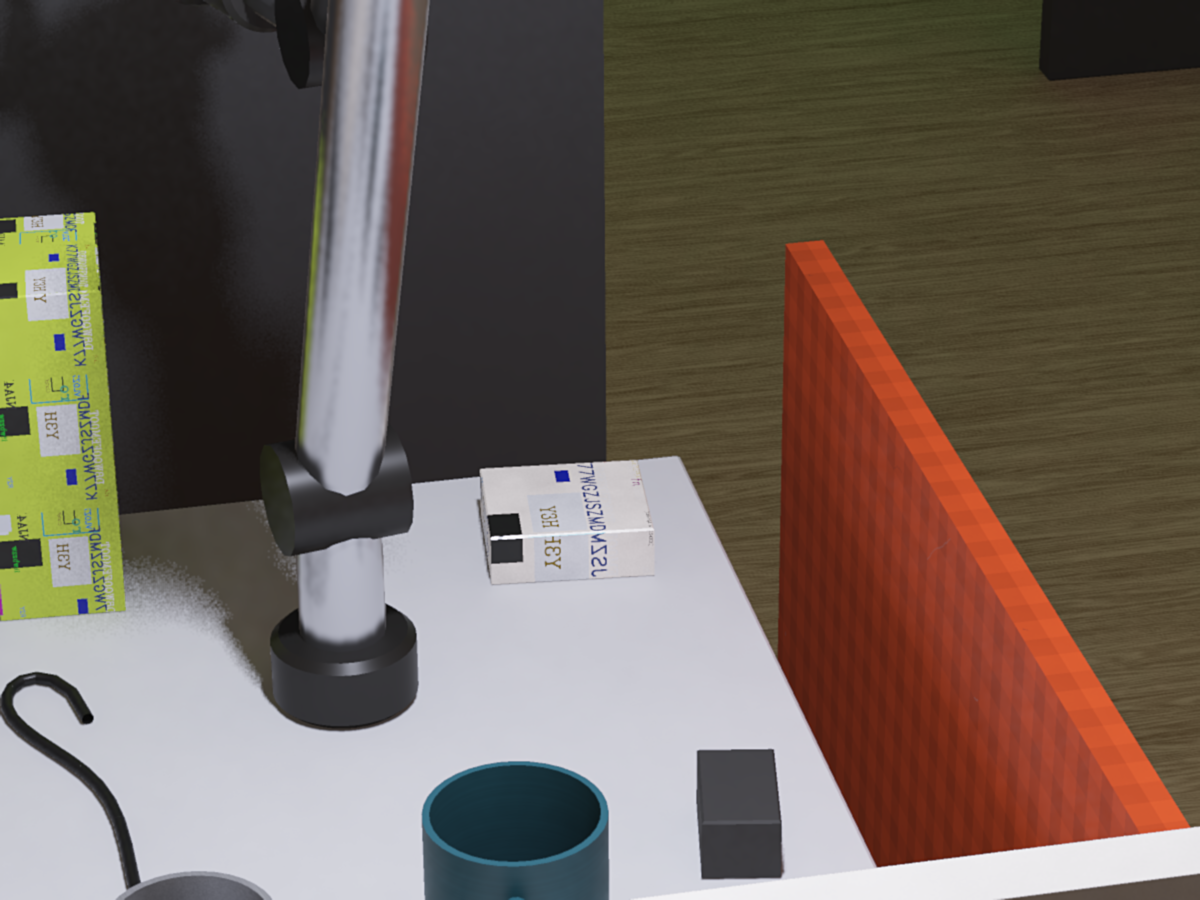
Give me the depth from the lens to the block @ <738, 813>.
~5.0 feet
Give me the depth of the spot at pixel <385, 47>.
~4.6 feet
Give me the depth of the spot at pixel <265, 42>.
~6.5 feet
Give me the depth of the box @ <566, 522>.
~5.7 feet
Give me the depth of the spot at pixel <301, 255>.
~6.7 feet
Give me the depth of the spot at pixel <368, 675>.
~5.3 feet
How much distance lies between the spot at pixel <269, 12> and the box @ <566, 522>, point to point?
~1.0 feet
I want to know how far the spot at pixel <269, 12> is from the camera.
~5.4 feet
